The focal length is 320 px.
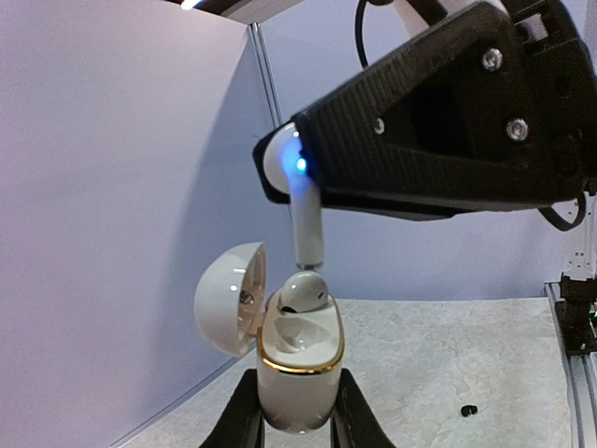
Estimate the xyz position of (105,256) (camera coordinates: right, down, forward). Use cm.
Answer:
(-36.2, 7.0, 52.9)

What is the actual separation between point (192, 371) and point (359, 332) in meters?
0.411

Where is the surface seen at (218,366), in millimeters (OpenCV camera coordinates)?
(-192, 365, 717)

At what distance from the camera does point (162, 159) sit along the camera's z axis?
65.5cm

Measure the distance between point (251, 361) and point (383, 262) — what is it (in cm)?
47.2

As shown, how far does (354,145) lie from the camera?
0.059m

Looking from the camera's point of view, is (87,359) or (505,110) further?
(87,359)

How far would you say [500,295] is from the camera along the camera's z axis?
732 mm

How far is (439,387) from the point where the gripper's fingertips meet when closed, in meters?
0.515

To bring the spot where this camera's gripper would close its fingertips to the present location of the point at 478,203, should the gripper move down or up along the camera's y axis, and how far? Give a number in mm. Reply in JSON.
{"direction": "up", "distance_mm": 57}

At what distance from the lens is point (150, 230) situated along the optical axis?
2.027ft

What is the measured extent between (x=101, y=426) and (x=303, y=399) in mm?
649

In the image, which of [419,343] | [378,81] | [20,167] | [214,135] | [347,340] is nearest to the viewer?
[378,81]

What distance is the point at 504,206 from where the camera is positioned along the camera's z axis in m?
0.073

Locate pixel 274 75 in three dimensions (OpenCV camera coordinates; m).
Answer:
(-0.069, -0.467, 0.958)

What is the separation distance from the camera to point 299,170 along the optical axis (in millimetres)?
62

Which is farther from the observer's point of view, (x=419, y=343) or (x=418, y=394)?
(x=419, y=343)

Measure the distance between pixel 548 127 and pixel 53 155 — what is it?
64.7cm

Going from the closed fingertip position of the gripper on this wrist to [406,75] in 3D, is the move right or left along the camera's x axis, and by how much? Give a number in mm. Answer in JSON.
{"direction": "right", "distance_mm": 24}

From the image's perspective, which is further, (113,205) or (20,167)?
(113,205)

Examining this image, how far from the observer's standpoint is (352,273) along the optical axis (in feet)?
3.233

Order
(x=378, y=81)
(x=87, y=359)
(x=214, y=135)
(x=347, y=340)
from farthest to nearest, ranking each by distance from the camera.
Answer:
(x=214, y=135) > (x=347, y=340) > (x=87, y=359) > (x=378, y=81)

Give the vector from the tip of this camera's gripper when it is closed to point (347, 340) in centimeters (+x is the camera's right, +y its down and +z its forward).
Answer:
(12.3, 23.6, 62.2)

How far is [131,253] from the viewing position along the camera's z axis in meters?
0.577

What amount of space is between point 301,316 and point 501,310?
29.90 inches

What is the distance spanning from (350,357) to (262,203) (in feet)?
1.613

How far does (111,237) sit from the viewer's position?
542mm
